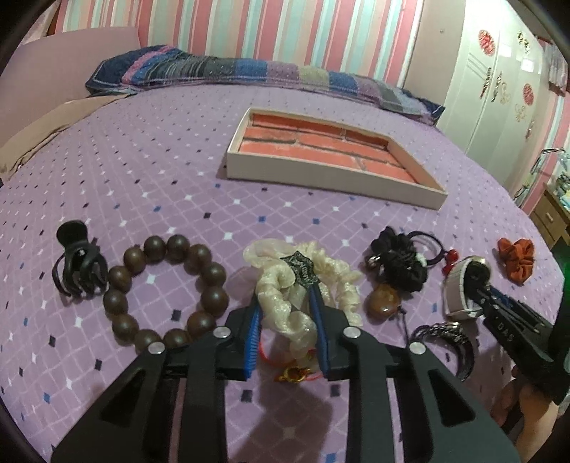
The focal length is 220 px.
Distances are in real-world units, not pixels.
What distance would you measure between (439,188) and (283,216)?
27.9cm

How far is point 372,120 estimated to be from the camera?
0.67m

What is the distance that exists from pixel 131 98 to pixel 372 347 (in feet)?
3.56

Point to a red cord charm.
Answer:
(292, 372)

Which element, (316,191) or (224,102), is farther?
(224,102)

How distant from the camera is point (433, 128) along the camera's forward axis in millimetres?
1059

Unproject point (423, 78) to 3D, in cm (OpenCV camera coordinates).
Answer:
(105.3, -117.9, 110.3)

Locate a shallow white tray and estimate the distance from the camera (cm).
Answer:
(321, 178), 25.7 cm

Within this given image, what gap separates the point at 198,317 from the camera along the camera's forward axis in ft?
0.39

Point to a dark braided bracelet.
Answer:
[449, 338]

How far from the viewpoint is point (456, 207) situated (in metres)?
0.32

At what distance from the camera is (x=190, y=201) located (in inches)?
8.28

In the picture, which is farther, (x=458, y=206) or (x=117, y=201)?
(x=458, y=206)

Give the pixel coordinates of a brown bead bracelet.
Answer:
(164, 292)

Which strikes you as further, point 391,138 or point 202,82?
point 202,82

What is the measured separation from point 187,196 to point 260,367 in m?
0.18

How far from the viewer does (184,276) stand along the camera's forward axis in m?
0.15

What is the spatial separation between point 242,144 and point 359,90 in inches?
40.06

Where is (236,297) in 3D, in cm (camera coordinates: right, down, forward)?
(-3.4, 4.5, 14.6)

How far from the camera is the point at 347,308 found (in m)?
0.11

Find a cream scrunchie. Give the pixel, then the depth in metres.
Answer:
(303,285), 0.114 metres

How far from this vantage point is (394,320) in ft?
0.48
